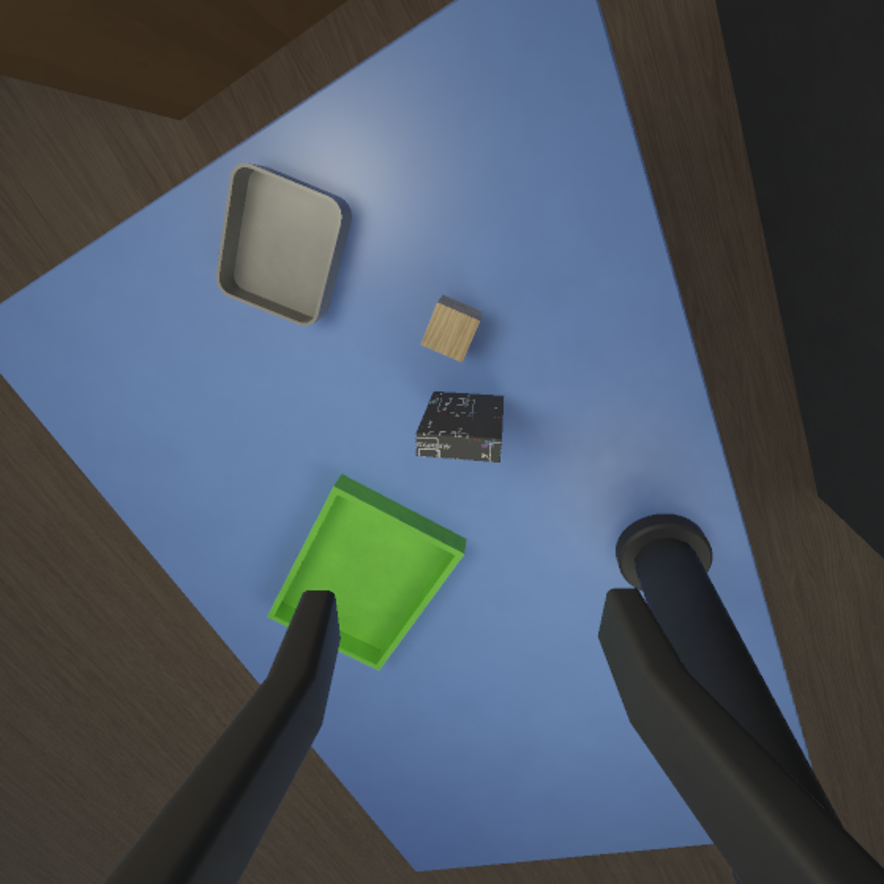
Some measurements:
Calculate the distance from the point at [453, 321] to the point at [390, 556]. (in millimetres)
286
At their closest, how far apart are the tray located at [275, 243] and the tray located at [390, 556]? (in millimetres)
162
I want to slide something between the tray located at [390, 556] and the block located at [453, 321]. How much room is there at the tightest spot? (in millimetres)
178
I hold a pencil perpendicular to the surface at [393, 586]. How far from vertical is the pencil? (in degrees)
0
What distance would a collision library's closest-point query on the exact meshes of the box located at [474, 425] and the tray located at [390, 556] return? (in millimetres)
115
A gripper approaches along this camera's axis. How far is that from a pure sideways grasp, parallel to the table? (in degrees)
63
